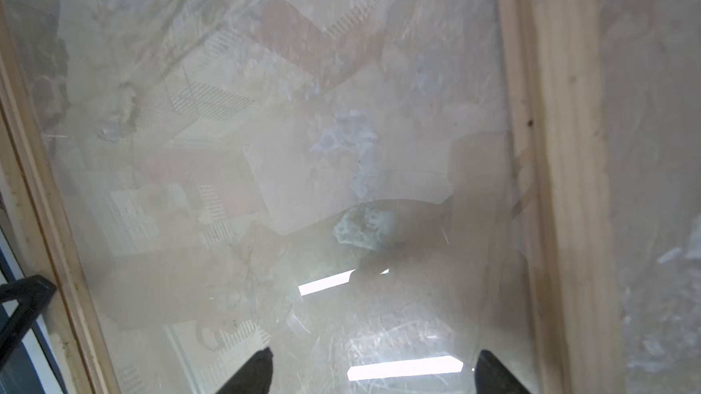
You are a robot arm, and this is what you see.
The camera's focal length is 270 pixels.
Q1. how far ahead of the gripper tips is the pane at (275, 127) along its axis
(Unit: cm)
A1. 7.0 cm

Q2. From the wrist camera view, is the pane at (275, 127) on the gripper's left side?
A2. Yes

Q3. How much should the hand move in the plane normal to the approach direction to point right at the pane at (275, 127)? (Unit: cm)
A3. Left: 4.4 cm, up: 6.6 cm

